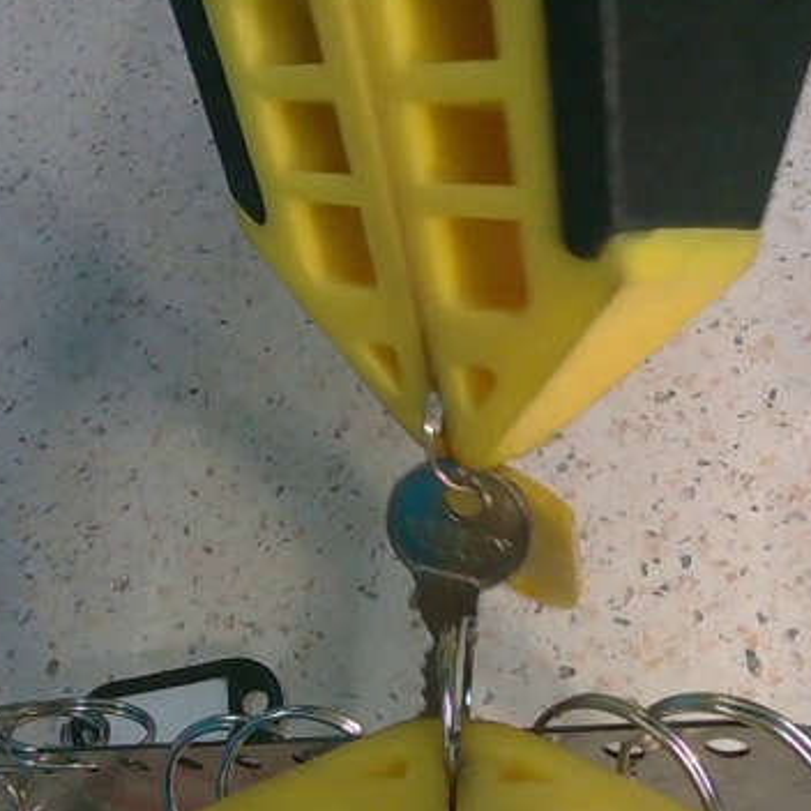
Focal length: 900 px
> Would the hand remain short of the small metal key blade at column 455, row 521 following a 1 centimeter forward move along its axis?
Yep.
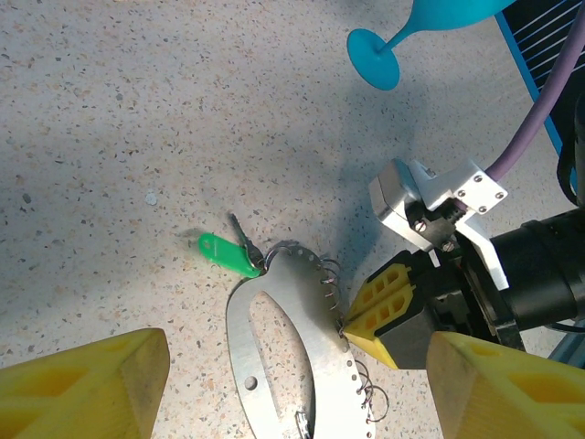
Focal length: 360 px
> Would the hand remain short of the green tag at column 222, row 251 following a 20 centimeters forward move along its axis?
Nope.
